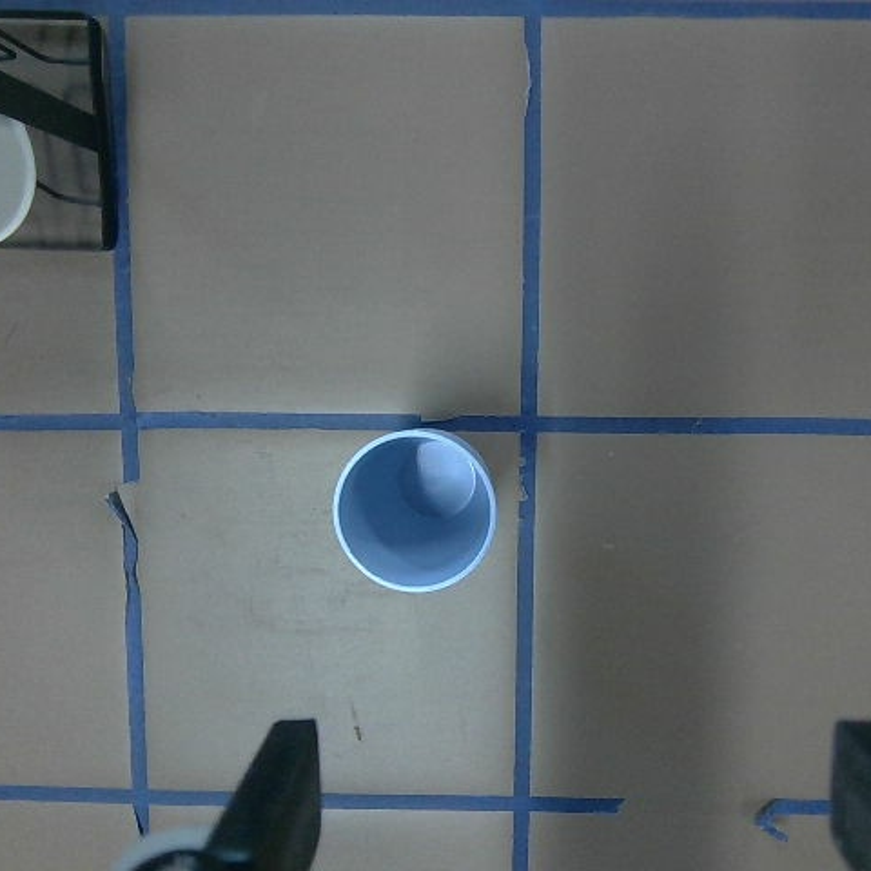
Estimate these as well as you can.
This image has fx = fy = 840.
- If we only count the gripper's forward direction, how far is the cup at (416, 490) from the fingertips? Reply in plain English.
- Looking down the gripper's axis, the fingertips are behind the cup at (416, 490) by 0.349 m.
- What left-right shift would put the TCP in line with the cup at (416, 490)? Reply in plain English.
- Measured left/right from the fingertips, the cup at (416, 490) sits 0.068 m to the left.
